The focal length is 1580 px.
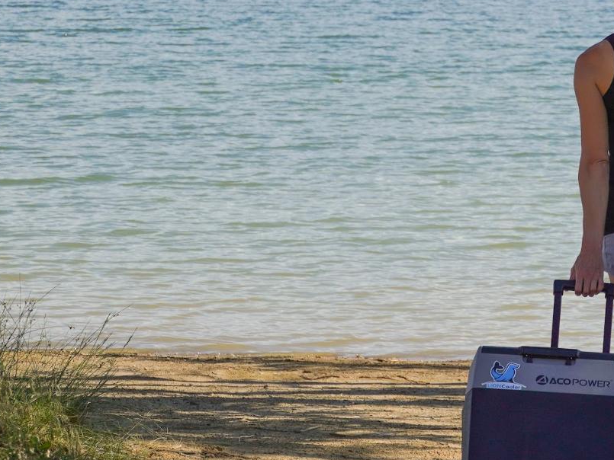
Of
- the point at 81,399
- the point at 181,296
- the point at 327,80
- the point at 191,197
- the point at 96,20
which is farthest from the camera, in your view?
the point at 96,20

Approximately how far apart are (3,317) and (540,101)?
44.0 ft

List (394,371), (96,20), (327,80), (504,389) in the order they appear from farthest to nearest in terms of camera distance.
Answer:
(96,20)
(327,80)
(394,371)
(504,389)

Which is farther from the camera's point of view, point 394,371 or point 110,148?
point 110,148

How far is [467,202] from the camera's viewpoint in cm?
1386

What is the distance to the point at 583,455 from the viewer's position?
14.4ft

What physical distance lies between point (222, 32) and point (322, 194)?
44.3 ft

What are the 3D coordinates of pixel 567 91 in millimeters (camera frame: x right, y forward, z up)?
(3388, 20425, 1803)

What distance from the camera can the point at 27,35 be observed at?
1043 inches

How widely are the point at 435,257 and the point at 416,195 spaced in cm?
238

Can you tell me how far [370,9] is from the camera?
31.0 metres

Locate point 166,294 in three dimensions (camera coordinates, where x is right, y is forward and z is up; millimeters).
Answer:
(-955, 10952, -438)

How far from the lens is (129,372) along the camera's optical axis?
8.53 metres

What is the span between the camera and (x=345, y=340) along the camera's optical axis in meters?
9.97

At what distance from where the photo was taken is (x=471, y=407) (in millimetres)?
4412

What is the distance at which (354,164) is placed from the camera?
15.7m

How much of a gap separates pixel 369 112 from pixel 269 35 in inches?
332

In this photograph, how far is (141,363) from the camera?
29.1ft

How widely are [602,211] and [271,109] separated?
1434cm

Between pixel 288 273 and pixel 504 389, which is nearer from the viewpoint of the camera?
pixel 504 389

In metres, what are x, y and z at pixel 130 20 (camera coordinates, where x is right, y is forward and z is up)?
(-3.18, 28.69, 3.78)

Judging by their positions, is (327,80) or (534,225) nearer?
(534,225)

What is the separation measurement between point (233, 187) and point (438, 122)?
4.22 metres
